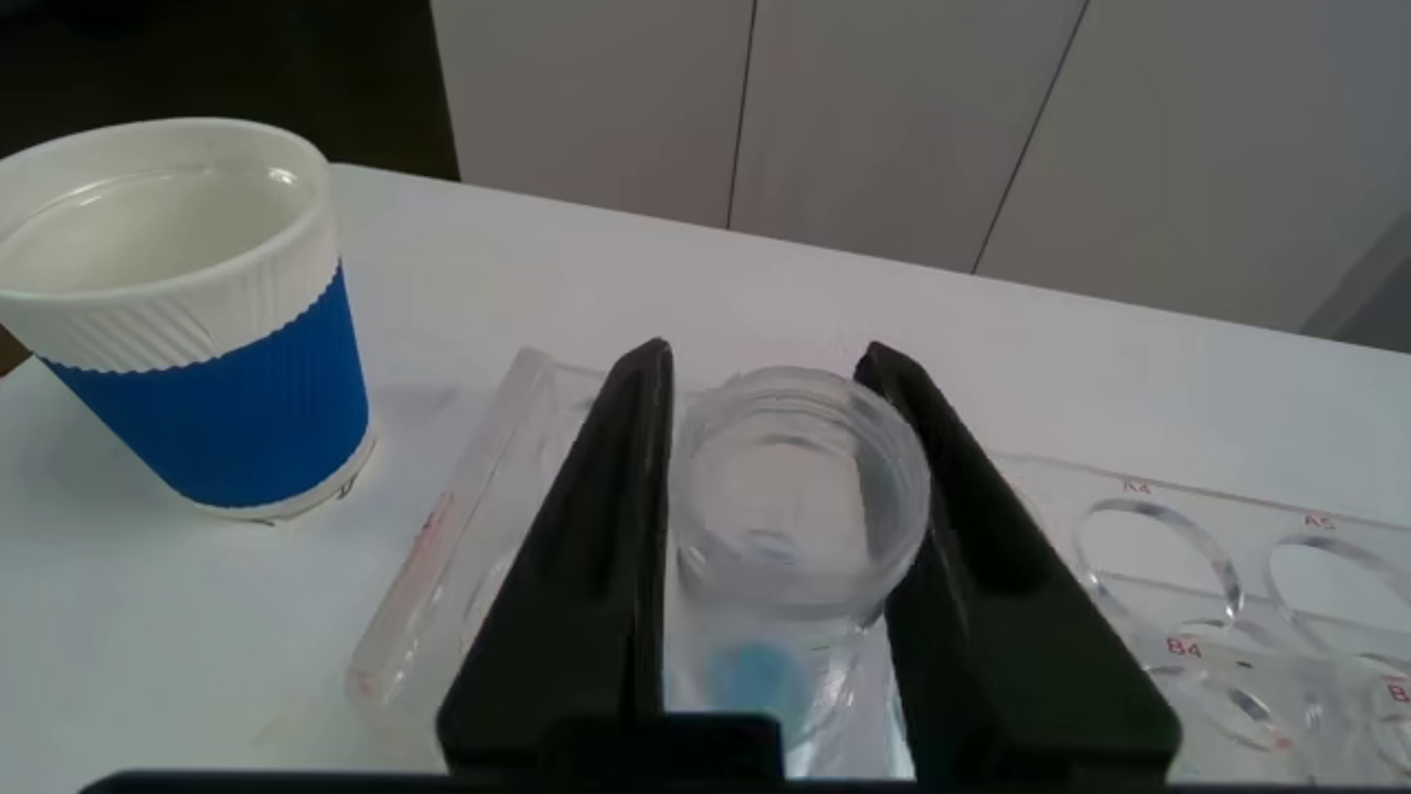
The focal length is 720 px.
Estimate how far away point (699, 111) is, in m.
0.854
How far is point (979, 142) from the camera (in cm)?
82.7
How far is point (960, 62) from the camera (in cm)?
76.6
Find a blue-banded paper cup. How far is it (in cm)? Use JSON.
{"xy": [188, 309], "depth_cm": 14.4}
